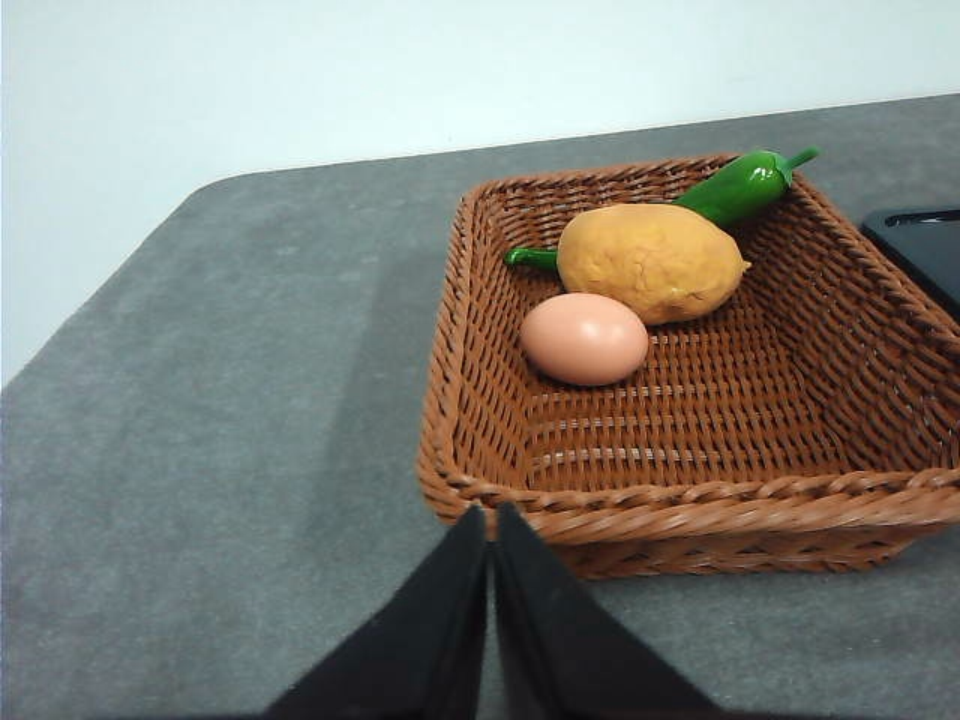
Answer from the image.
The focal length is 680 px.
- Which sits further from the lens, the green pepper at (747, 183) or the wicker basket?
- the green pepper
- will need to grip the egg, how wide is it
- about 5.8cm
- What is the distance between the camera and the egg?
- about 30.5cm
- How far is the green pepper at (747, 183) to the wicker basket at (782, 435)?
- about 15.2cm
